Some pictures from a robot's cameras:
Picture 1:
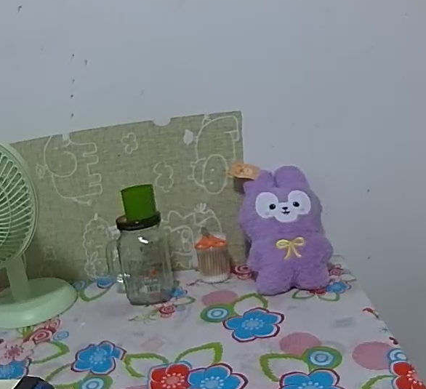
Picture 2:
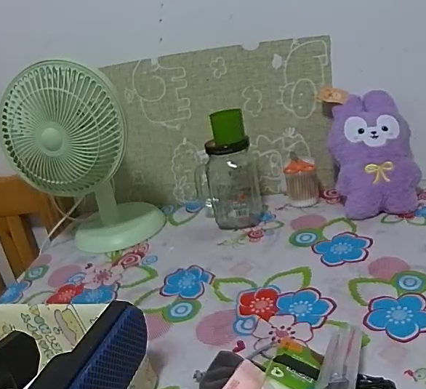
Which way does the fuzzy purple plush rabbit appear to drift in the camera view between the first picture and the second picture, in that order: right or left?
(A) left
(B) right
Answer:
(B)
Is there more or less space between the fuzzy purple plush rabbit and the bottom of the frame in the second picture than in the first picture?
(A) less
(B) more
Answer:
(B)
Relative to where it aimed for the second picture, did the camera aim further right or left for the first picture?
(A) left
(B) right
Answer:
(B)
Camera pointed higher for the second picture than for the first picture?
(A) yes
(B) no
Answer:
(B)
